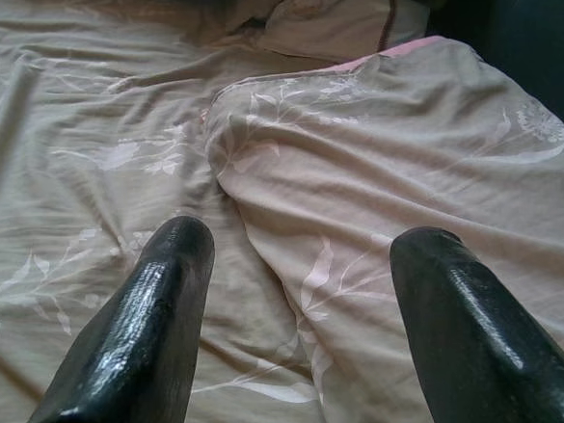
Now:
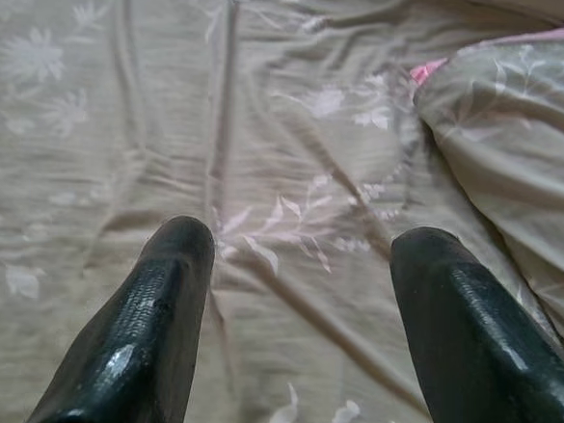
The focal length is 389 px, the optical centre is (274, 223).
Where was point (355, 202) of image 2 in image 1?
[117, 253]
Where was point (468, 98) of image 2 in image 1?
[228, 131]
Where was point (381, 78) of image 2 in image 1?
[181, 127]
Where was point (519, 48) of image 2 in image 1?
[282, 82]
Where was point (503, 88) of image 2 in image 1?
[254, 117]
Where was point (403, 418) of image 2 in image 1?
out of view
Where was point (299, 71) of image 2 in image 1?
[91, 128]
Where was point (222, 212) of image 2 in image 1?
out of view
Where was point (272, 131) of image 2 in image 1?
[43, 188]
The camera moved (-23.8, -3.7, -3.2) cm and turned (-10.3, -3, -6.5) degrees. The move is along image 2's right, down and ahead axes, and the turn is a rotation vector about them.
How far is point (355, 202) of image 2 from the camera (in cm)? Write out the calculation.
Same point in image 1: (117, 253)
Lens distortion: small
Corrected for the turn = (117, 253) rotated by (10.3, 3, 6.5) degrees = (141, 166)
Parallax in x = 141 − 355 = -214 px
Pixels from centre = 141 − 274 = -133 px
Depth = (focal length × move right − pixels from centre × move ahead) ÷ parallax = (389 × (-23.8) − (-133) × (-3.2)) ÷ (-214) = (-9258.2 − 425.6) ÷ (-214) = -9683.8 ÷ (-214) = 45.3 cm
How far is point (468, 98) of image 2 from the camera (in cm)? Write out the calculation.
Same point in image 1: (228, 131)
Lens distortion: small
Corrected for the turn = (228, 131) rotated by (10.3, 3, 6.5) degrees = (262, 50)
Parallax in x = 262 − 468 = -206 px
Pixels from centre = 262 − 274 = -12 px
Depth = (focal length × move right − pixels from centre × move ahead) ÷ parallax = (389 × (-23.8) − (-12) × (-3.2)) ÷ (-206) = (-9258.2 − 38.4) ÷ (-206) = -9296.6 ÷ (-206) = 45.1 cm
